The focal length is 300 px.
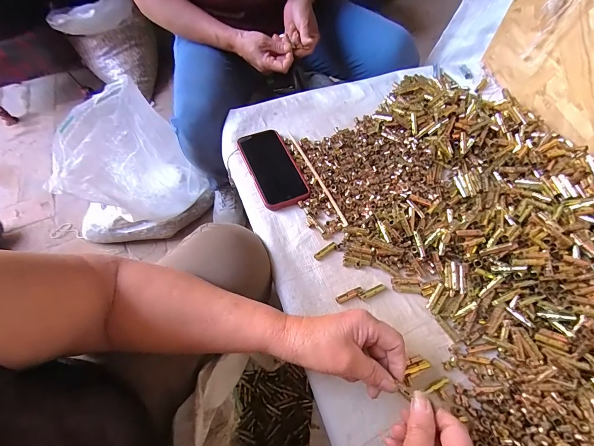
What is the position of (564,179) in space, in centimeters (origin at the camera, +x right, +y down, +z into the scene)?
(40.4, -6.5, 46.0)

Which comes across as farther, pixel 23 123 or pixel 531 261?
pixel 23 123

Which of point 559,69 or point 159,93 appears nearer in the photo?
point 559,69

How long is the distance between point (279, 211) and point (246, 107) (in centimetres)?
23.7

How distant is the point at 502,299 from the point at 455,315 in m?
0.067

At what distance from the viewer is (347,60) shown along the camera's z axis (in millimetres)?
721

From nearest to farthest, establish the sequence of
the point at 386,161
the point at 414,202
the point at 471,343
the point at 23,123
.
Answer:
the point at 471,343, the point at 414,202, the point at 386,161, the point at 23,123

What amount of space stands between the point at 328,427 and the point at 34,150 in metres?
1.229

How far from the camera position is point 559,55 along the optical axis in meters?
0.484

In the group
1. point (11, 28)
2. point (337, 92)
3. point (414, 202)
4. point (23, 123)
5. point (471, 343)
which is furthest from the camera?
point (23, 123)

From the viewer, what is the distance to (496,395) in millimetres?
364

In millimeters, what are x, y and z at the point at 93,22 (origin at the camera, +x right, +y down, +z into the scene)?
(-602, -592, 899)

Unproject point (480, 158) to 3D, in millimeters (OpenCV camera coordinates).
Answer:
(317, -111, 527)

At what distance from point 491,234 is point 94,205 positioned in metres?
0.922

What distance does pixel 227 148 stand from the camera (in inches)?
22.10

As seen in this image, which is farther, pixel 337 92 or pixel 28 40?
pixel 28 40

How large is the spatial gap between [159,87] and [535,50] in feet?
3.610

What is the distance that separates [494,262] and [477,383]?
15.6 cm

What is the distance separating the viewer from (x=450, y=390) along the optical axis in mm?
370

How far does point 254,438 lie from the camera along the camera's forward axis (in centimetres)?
64.2

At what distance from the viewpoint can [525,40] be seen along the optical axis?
522 millimetres

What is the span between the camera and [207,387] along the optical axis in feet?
1.264

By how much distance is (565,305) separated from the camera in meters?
0.391
